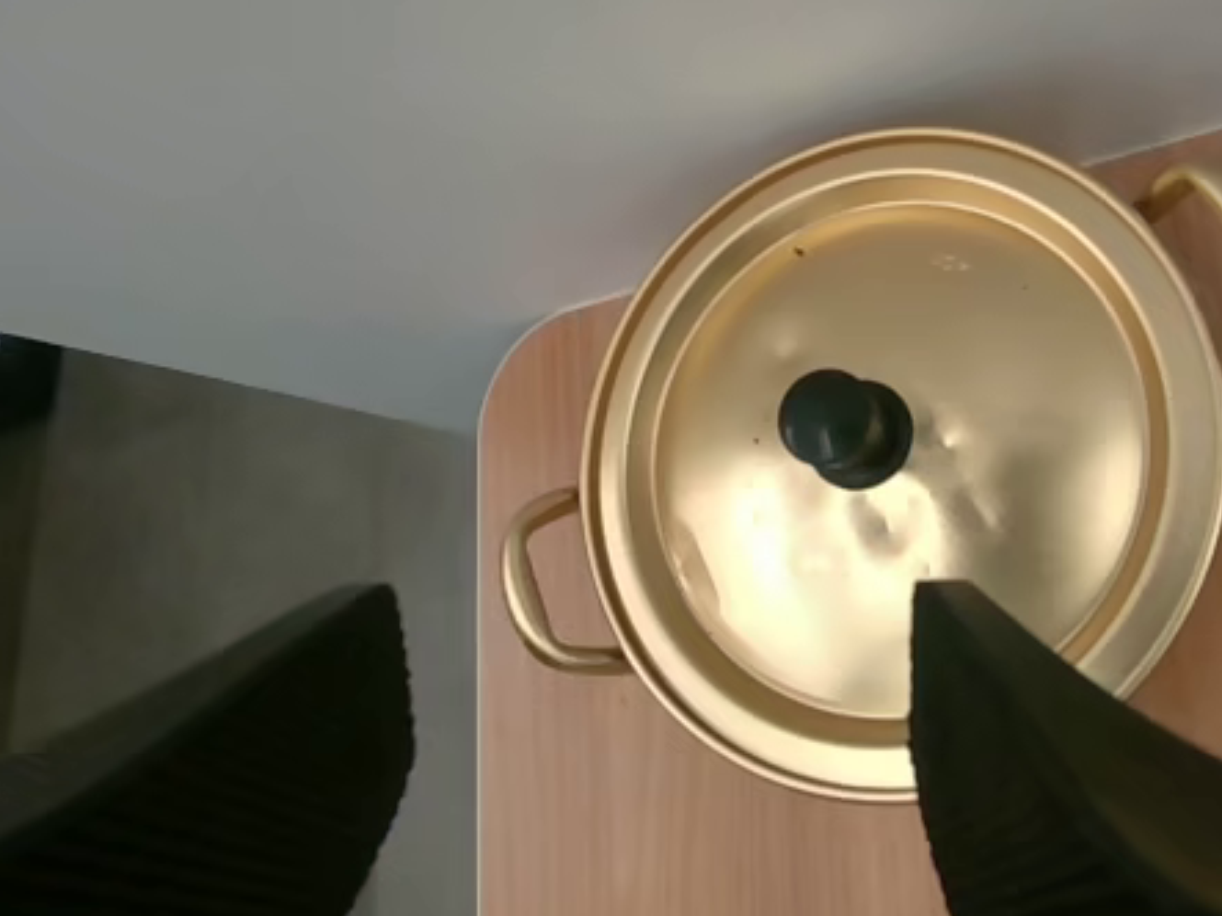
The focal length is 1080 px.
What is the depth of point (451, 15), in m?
0.243
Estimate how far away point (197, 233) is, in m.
0.334
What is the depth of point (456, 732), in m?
1.294
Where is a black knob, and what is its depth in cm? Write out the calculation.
Pixel: (842, 429)
Edges: (827, 480), (861, 378)
Apparent size = √((861 − 827)² + (480 − 378)²) = 108 px
Physical size ≈ 2.6 cm
Depth = focal length × physical size / apparent size = 1080 × 2.6 / 108 = 26.0 cm
